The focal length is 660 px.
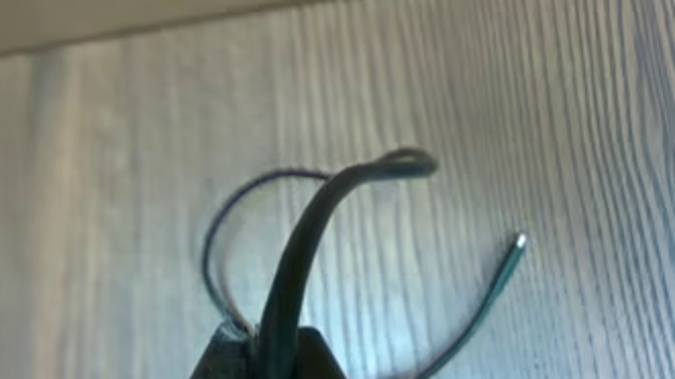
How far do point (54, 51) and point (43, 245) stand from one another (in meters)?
0.128

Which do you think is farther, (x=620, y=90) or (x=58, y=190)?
(x=58, y=190)

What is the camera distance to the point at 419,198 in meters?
0.390

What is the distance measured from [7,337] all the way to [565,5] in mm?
400

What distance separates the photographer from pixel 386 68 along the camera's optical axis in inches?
15.53

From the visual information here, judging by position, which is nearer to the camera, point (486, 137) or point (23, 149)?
point (486, 137)

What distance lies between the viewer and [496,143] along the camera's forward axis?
385 millimetres

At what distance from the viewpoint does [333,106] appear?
0.399 meters

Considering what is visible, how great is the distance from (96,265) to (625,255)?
1.015 feet

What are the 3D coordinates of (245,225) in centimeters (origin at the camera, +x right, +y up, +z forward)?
(-5.6, -2.1, 40.3)

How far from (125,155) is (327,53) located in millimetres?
144

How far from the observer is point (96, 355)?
0.411 metres

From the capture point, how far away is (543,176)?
15.04 inches

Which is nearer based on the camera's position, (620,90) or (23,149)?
(620,90)

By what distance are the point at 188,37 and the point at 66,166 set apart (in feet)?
0.380

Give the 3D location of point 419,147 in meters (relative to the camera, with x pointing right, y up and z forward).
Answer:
(0.047, 0.025, 0.390)

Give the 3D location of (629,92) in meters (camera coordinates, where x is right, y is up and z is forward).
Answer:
(0.162, 0.055, 0.378)

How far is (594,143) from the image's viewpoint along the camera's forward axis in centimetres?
37.9

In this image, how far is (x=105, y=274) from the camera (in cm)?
41.3

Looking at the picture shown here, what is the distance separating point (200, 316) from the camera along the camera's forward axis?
0.404m

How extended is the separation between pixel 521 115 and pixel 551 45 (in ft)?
0.145
